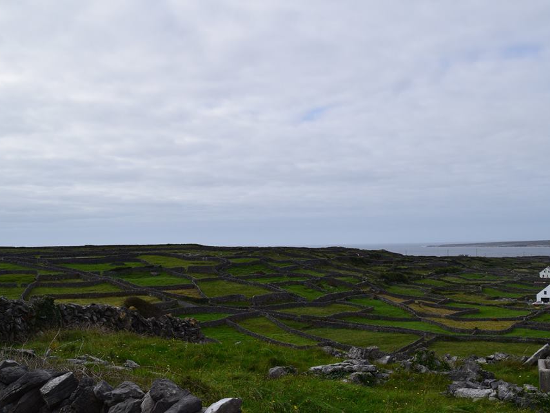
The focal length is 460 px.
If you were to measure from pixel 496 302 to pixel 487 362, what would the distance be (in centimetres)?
5631

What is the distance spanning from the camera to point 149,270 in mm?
75535

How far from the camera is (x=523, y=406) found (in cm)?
1107

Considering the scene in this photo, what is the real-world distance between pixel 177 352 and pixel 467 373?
952 cm

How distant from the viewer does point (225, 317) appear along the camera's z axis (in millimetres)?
48053

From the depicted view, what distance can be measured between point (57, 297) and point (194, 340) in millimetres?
31465

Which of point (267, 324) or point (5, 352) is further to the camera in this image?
point (267, 324)

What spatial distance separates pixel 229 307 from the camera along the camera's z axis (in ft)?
178

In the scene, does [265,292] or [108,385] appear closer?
[108,385]

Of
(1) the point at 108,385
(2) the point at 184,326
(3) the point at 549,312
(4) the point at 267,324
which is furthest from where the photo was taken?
(3) the point at 549,312

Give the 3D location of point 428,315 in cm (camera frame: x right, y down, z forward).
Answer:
(1918, 1369, 5670)

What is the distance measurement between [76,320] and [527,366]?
1876 centimetres

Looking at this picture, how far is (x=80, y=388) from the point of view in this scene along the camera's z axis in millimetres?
7836

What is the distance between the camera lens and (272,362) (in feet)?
48.4

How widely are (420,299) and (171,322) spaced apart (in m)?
57.0

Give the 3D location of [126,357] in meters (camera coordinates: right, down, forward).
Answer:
(-4.36, 4.45, 13.44)

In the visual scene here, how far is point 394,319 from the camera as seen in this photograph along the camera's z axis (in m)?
53.9

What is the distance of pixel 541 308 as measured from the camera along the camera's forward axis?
62.0 m

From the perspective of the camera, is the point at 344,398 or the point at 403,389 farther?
the point at 403,389

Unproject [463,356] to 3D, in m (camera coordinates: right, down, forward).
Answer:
(15.06, 12.00, 36.24)

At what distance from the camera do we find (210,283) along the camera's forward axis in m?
67.9

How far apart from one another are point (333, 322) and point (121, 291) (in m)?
26.0

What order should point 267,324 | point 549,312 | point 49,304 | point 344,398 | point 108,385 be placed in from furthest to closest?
point 549,312
point 267,324
point 49,304
point 344,398
point 108,385
